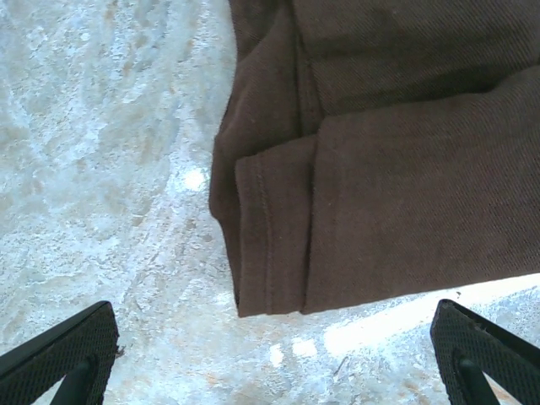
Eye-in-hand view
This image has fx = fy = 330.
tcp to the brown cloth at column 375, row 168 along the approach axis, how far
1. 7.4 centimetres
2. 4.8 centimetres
1. 7.4 centimetres
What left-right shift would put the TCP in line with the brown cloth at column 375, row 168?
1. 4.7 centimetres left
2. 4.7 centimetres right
2. 4.7 centimetres right
